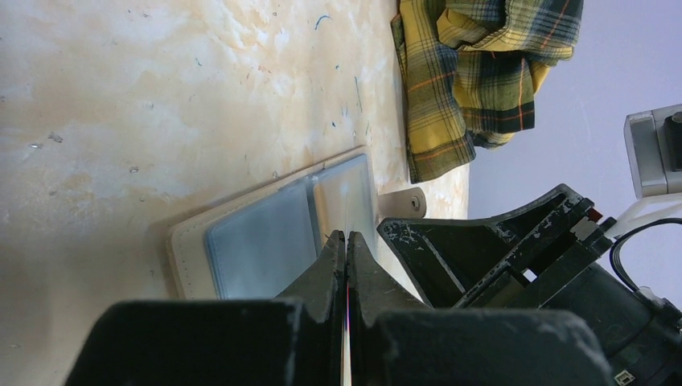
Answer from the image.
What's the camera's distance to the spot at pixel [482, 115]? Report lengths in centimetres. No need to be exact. 34 centimetres
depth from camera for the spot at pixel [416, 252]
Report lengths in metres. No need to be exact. 0.22 metres
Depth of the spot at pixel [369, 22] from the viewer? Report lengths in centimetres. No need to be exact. 25 centimetres
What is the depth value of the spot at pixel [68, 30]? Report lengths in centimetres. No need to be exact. 10 centimetres
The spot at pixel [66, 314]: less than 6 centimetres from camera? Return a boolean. false
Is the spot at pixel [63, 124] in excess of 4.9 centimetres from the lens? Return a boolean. true
